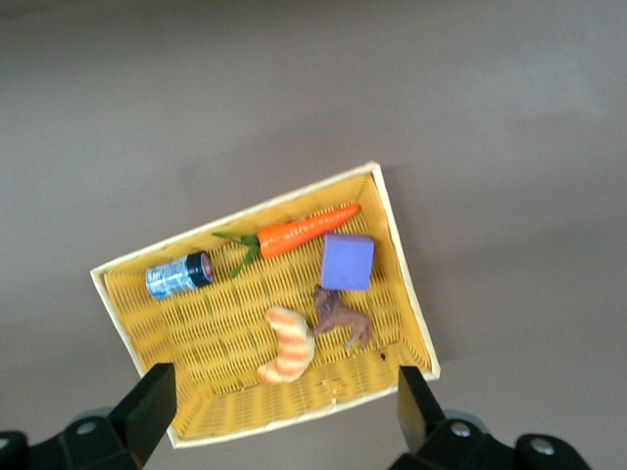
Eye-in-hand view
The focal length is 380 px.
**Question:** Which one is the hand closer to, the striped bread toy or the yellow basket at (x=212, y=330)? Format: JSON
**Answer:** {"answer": "striped bread toy"}

